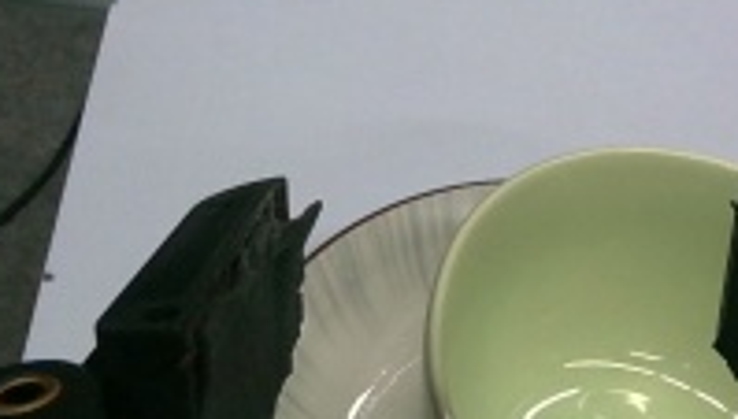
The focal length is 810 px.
the depth at the plate near <369, 328> in cm? No need to be exact. Just the number. Answer: 20
Please report the distance between the lens and point <161, 368>. In cm, please. No need to be exact. Just the number. Answer: 7
Along the viewing direction, how far away is point <654, 394> in cm? No need to be exact. Just the number. Answer: 20
I want to know how far point <5, 150> is from the camera. In cm, please. No need to be exact. Just the number. Answer: 112
Depth to point <547, 24>, please. In cm, please. No need to be exact. Just the number. Answer: 34
From the camera, how far is point <165, 205> in cm? No need to be exact. Just the number. Answer: 24
